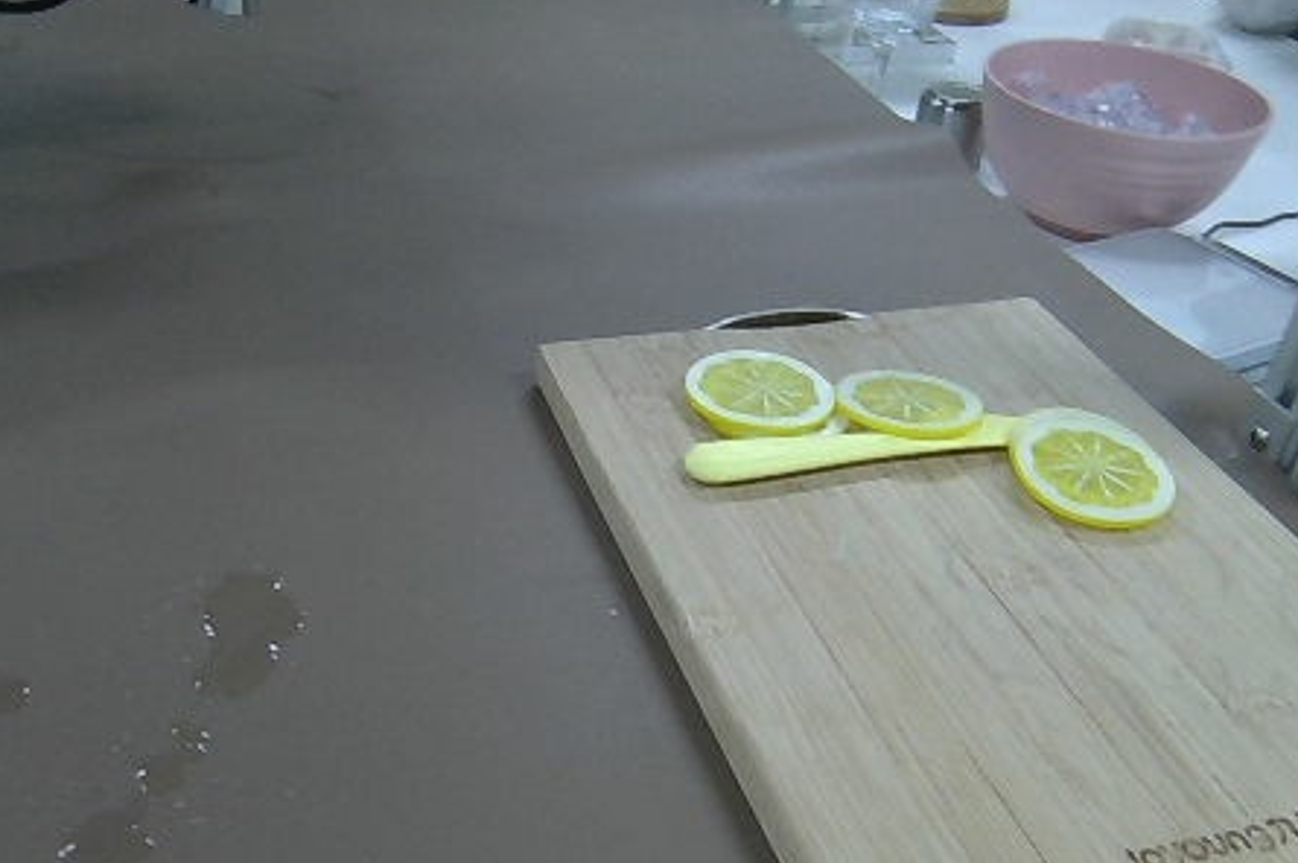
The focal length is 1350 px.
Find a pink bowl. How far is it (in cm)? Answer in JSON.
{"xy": [1089, 179], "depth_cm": 89.9}
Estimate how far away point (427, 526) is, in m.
0.492
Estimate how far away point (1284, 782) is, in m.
0.396
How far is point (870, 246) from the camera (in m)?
0.692
